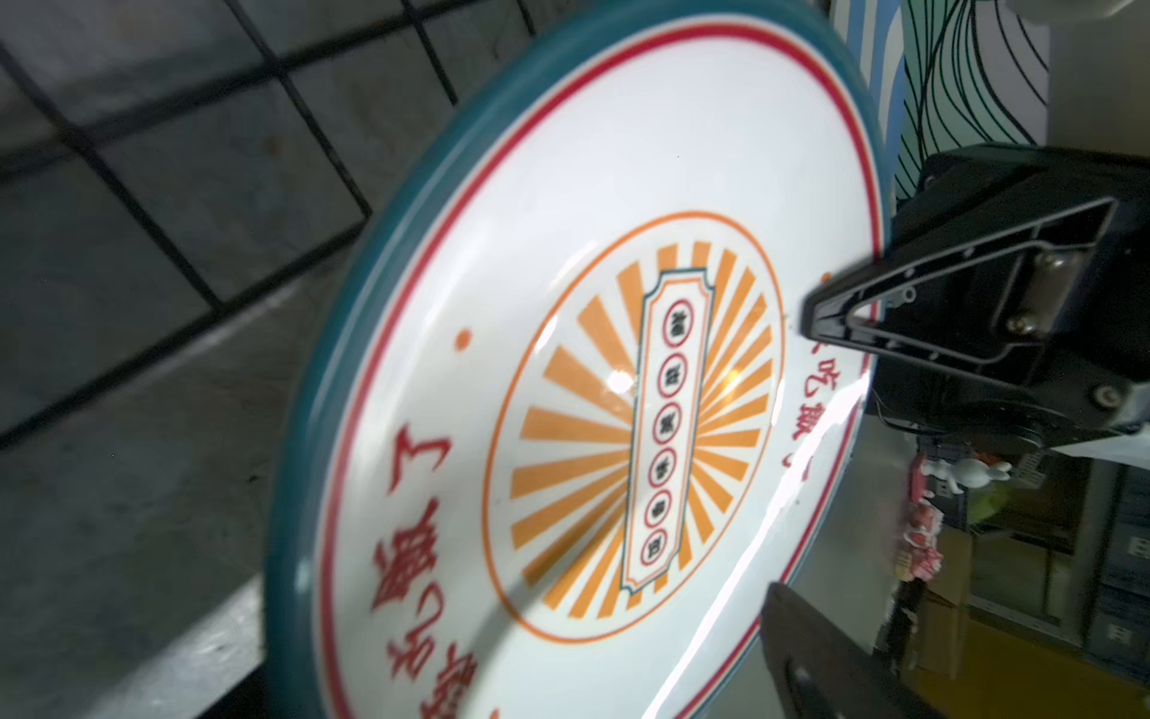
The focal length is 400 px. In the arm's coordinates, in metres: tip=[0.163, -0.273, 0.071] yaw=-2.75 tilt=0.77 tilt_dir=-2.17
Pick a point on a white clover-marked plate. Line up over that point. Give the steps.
White clover-marked plate: at (572, 425)
Where the gripper would land: (532, 567)
Error right in the picture ≈ 0.007 m
Error up in the picture ≈ 0.036 m
Picture right, in the arm's axes = (cos(yaw), sin(yaw)) = (cos(-2.75), sin(-2.75)) = (-0.924, -0.382)
Picture up, in the arm's axes = (-sin(yaw), cos(yaw)) = (0.382, -0.924)
Move = error right · picture right + error up · picture up = 0.007 · (-0.924, -0.382) + 0.036 · (0.382, -0.924) = (0.007, -0.036) m
New position = tip + move = (0.163, -0.273) + (0.007, -0.036) = (0.170, -0.309) m
Length of the move = √(0.007² + (-0.036)²) = 0.037 m
Lined up to begin with (within 0.02 m)? 0.037 ≥ 0.02, so no
